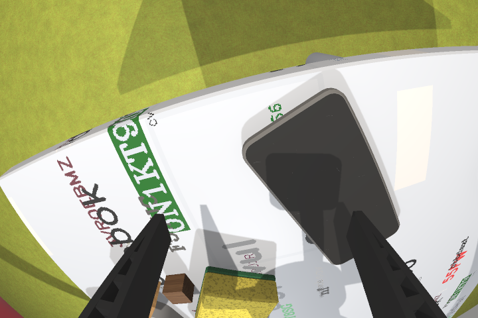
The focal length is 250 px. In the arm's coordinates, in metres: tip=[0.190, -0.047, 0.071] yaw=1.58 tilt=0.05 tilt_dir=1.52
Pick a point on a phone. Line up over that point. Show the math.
Phone: pixel (322, 171)
Where the gripper would land: (253, 170)
Error right in the image ≈ 0.045 m
Error up in the image ≈ 0.002 m
Image right, in the arm's axes = (cos(yaw), sin(yaw)) = (cos(1.58), sin(1.58)) = (-0.009, 1.000)
Image up, in the arm's axes = (-sin(yaw), cos(yaw)) = (-1.000, -0.009)
Move = error right × image right + error up × image up = 0.045 × (-0.009, 1.000) + 0.002 × (-1.000, -0.009) = (-0.002, 0.045) m
Target = tip + move = (0.190, -0.047) + (-0.002, 0.045) = (0.188, -0.002) m
Length of the move = √((-0.002)² + 0.045²) = 0.045 m
Lined up before the move (within 0.02 m)? 0.045 ≥ 0.02, so no
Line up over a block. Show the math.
Block: pixel (178, 289)
Where the gripper would land: (253, 170)
Error right in the image ≈ -0.071 m
Error up in the image ≈ -0.111 m
Image right, in the arm's axes = (cos(yaw), sin(yaw)) = (cos(1.58), sin(1.58)) = (-0.009, 1.000)
Image up, in the arm's axes = (-sin(yaw), cos(yaw)) = (-1.000, -0.009)
Move = error right × image right + error up × image up = -0.071 × (-0.009, 1.000) + (-0.111) × (-1.000, -0.009) = (0.112, -0.070) m
Target = tip + move = (0.190, -0.047) + (0.112, -0.070) = (0.302, -0.117) m
Length of the move = √(0.112² + (-0.070)²) = 0.132 m
Lined up before the move (within 0.02 m)? 0.132 ≥ 0.02, so no
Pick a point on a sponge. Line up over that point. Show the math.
Sponge: pixel (236, 294)
Where the gripper would land: (253, 170)
Error right in the image ≈ -0.018 m
Error up in the image ≈ -0.105 m
Image right, in the arm's axes = (cos(yaw), sin(yaw)) = (cos(1.58), sin(1.58)) = (-0.009, 1.000)
Image up, in the arm's axes = (-sin(yaw), cos(yaw)) = (-1.000, -0.009)
Move = error right × image right + error up × image up = -0.018 × (-0.009, 1.000) + (-0.105) × (-1.000, -0.009) = (0.105, -0.017) m
Target = tip + move = (0.190, -0.047) + (0.105, -0.017) = (0.295, -0.064) m
Length of the move = √(0.105² + (-0.017)²) = 0.106 m
Lined up before the move (within 0.02 m)? 0.106 ≥ 0.02, so no
